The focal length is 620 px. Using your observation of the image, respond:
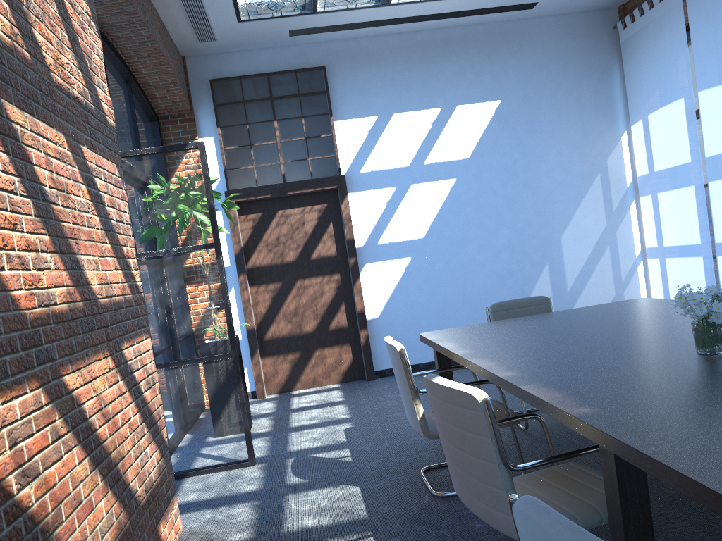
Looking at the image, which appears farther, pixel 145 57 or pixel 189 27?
pixel 189 27

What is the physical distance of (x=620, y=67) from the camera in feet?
25.0

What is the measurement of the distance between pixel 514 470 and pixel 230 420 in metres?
3.04

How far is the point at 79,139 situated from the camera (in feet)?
9.48

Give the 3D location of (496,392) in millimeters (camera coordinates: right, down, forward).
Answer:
(1287, 916, 5922)

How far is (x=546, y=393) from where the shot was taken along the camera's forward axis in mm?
2383

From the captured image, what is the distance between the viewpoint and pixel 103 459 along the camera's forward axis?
8.45ft

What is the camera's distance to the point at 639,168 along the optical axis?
7523mm

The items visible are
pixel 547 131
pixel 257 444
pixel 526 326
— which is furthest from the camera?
pixel 547 131

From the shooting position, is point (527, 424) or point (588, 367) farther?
point (527, 424)

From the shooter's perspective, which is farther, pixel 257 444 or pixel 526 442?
pixel 257 444

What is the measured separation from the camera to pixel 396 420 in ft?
17.8

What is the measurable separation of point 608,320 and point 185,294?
297cm

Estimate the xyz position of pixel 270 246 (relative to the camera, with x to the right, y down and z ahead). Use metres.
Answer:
(-1.07, -0.58, 7.35)

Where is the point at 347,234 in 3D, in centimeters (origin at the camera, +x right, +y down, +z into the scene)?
(-16, -71, 729)

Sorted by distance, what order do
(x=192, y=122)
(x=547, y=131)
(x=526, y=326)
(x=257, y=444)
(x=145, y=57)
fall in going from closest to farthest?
(x=526, y=326), (x=257, y=444), (x=145, y=57), (x=192, y=122), (x=547, y=131)

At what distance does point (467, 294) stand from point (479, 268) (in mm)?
351

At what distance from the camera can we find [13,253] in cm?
204

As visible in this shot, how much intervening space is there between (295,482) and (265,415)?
220 cm

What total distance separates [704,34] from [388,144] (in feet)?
11.1

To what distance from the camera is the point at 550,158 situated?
7.58 metres

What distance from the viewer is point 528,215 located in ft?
24.9

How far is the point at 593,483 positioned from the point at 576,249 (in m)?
5.61
